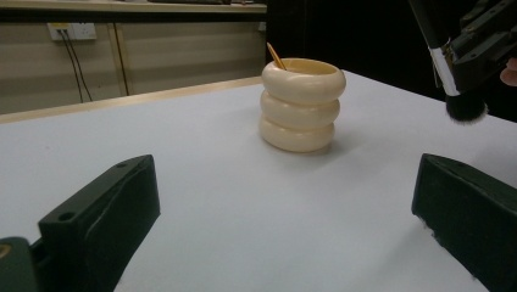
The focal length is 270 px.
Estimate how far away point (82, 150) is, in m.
0.309
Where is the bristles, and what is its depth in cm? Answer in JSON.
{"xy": [466, 108], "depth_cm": 19.3}
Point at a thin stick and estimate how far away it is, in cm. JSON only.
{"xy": [276, 56], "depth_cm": 33.1}
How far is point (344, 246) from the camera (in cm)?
21.6
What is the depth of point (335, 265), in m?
0.200
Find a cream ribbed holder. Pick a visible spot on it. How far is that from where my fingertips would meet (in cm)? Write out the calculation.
Where the fingertips would meet: at (281, 163), depth ≈ 11.4 cm
Cream ribbed holder: at (300, 105), depth ≈ 30.5 cm
Ahead = object depth - fingertip depth = 30.5 - 11.4 = 19.1 cm
Right of the fingertips ≈ 3.9 cm
Down from the fingertips ≈ -5.5 cm
Straight-line distance = sqrt(ahead^2 + right^2 + down^2) = sqrt(19.1^2 + 3.9^2 + (-5.5)^2) = 20.3 cm
